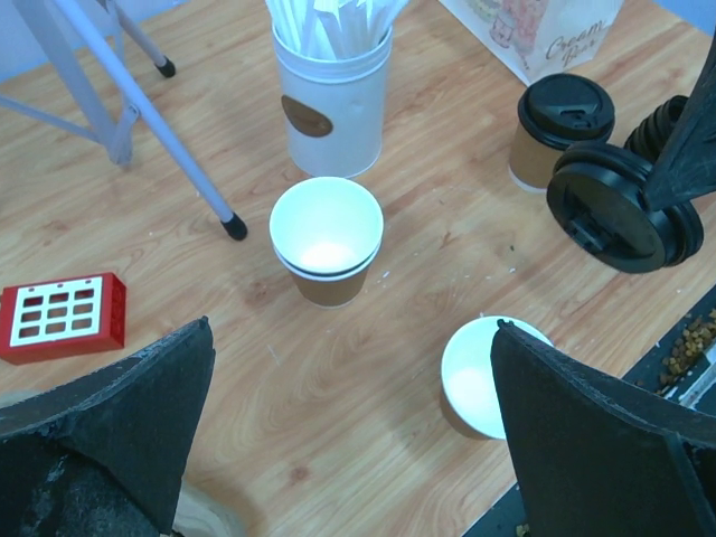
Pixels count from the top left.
Which one is deeper in the image, pixel (158, 493) or pixel (278, 406)? pixel (278, 406)
What distance separates pixel (330, 46) from the camera? 14.9 inches
Guess how far pixel (324, 35) is from the lens. 14.4 inches
Need depth of the red block at (59, 317) from the camera. 16.3 inches
